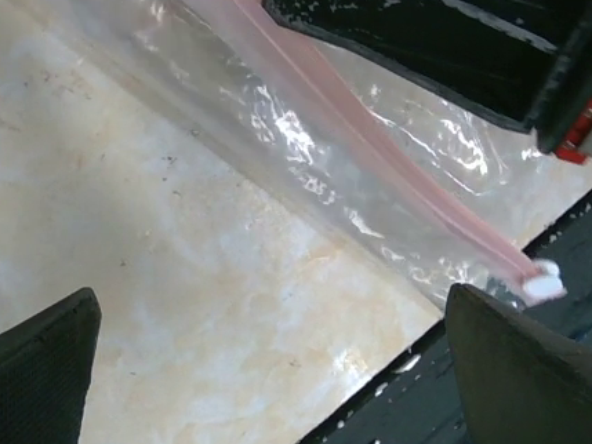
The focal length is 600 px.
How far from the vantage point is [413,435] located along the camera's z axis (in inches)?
10.99

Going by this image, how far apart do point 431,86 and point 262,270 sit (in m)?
0.103

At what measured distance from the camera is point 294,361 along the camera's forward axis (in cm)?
24.5

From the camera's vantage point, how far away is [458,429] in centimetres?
29.2

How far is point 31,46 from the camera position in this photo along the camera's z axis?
0.182 m

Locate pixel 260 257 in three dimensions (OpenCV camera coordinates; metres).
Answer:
(-0.014, 0.014, 0.231)

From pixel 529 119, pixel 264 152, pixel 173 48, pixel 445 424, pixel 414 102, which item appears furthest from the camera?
pixel 445 424

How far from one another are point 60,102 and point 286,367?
13.3 centimetres

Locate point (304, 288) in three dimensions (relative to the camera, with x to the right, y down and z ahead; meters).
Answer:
(0.003, 0.027, 0.243)

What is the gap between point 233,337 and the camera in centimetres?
23.0

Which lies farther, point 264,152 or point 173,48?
point 264,152

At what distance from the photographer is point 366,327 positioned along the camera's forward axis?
0.261 m

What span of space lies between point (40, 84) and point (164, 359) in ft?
0.343

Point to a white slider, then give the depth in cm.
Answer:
(540, 284), 30.5 cm

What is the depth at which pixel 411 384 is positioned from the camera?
0.905ft

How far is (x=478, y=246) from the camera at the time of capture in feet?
0.937

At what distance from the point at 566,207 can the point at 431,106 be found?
10.5 centimetres

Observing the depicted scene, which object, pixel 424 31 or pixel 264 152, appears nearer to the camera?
pixel 424 31
